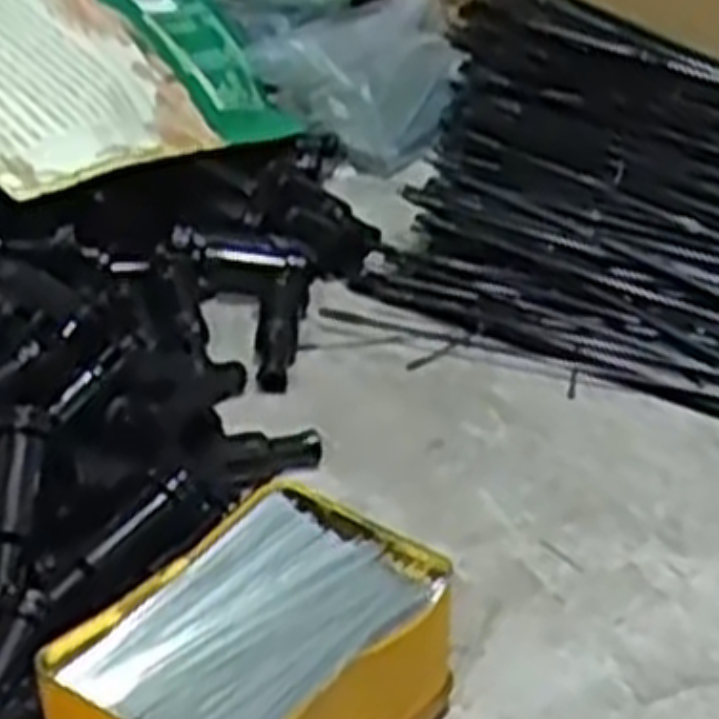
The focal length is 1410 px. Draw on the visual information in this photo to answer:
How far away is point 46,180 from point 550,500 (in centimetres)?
24.8

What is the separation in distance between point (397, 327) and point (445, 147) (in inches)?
5.24

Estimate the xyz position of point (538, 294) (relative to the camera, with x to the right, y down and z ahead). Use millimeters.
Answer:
(84, -30, 666)

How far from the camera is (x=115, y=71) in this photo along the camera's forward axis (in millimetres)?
705

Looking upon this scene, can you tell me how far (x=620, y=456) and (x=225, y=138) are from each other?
0.282 meters

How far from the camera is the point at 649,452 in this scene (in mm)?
584

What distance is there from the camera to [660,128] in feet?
2.405

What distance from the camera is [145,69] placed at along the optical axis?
0.724 metres

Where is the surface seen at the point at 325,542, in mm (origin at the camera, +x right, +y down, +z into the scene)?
(-11, 59, 456)

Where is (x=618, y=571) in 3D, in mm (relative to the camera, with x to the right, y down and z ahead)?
(98, 80, 525)

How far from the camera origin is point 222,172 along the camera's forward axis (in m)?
0.734

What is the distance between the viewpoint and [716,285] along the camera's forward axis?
2.159ft

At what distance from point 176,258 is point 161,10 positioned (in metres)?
0.165

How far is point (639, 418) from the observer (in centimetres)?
60.8

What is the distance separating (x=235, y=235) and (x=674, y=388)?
23.3cm

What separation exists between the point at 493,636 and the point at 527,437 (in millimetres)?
124

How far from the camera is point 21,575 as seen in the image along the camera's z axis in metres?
0.486

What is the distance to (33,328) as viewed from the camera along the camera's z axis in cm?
54.5
